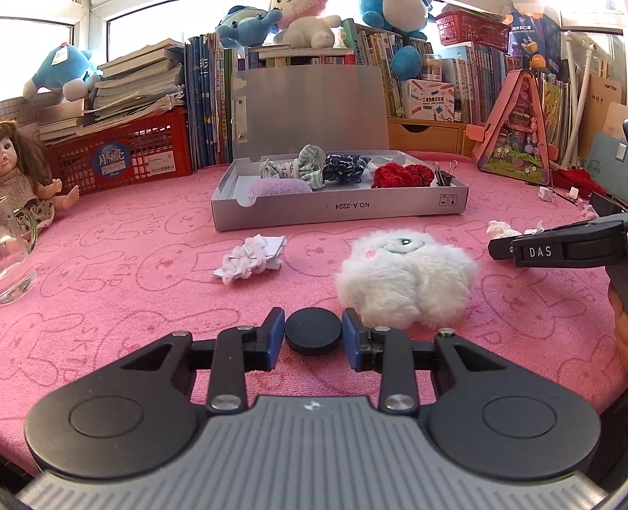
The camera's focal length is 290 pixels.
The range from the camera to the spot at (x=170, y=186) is 0.49 metres.
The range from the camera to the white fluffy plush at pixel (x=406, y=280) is 0.17 metres.
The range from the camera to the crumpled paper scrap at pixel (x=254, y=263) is 0.22 metres.
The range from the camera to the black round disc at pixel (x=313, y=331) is 0.16 metres.
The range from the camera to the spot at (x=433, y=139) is 0.61 metres.
